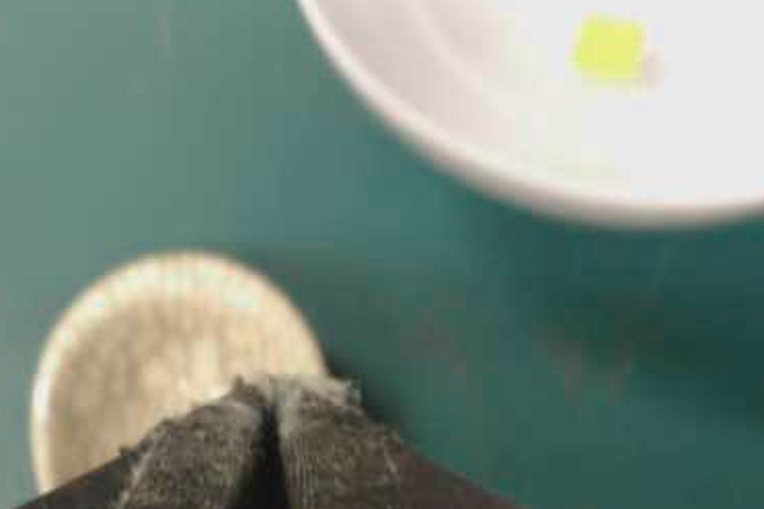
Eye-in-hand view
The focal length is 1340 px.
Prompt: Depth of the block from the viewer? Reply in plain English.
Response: The range from the camera to the block is 0.323m.

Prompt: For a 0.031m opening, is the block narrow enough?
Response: yes

